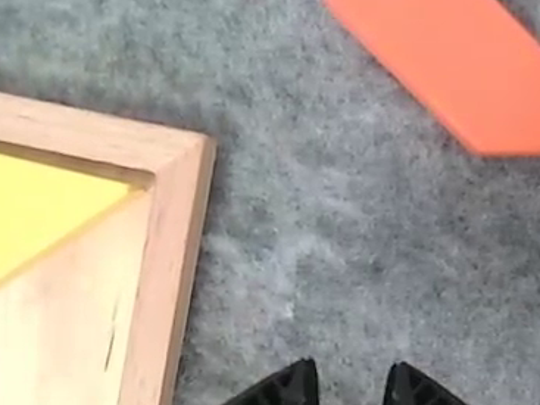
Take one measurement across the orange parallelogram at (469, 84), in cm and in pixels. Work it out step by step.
True size ≈ 2.6 cm
Edge pixels: (435, 119), (526, 28)
Apparent size = √((526 − 435)² + (119 − 28)²) = 129 px
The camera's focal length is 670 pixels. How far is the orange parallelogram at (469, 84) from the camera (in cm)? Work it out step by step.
Depth = focal length × true size ÷ apparent size = 670 × 2.6 ÷ 129 = 13.5 cm
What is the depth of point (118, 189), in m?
0.149
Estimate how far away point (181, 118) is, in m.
0.156
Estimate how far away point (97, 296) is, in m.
0.159
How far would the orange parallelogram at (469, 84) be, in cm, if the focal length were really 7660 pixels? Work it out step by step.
Depth = focal length × true size ÷ apparent size = 7660 × 2.6 ÷ 129 = 154.4 cm
